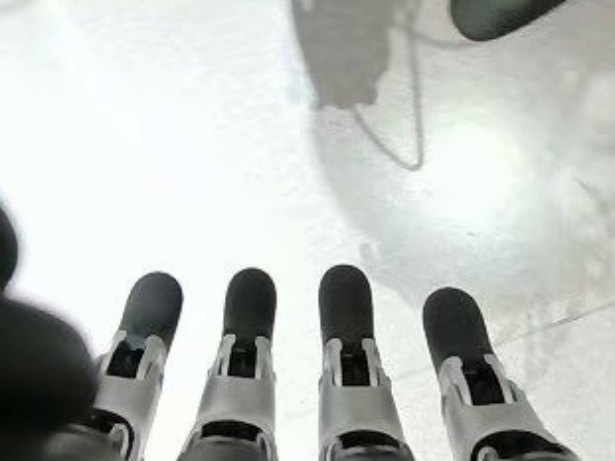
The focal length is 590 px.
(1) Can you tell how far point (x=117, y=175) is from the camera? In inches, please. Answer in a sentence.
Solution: The distance from the camera to point (x=117, y=175) is 24.9 inches.
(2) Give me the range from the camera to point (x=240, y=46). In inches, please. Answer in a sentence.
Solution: In this image, the depth of point (x=240, y=46) is roughly 23.0 inches.
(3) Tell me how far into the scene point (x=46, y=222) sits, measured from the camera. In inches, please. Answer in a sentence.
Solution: The camera is separated from point (x=46, y=222) by 26.1 inches.
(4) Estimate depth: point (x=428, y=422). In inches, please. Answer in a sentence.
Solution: The distance between the lens and point (x=428, y=422) is 24.1 inches.
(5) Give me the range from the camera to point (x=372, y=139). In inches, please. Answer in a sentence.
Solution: Relative to the camera, point (x=372, y=139) sits at a depth of 22.6 inches.
